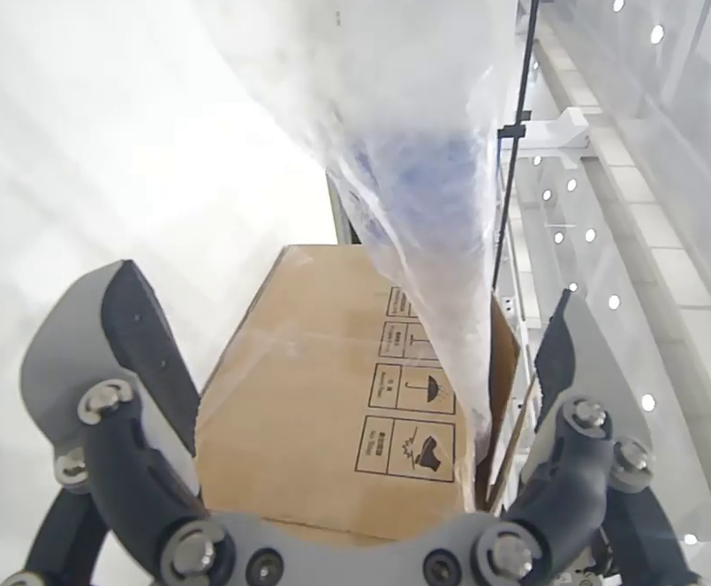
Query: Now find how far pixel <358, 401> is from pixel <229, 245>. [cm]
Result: 13.8 centimeters
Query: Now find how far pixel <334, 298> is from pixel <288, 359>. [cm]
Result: 6.4 centimeters
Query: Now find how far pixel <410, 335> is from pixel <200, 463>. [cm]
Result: 14.4 centimeters
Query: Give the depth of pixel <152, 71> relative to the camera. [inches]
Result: 7.9 inches
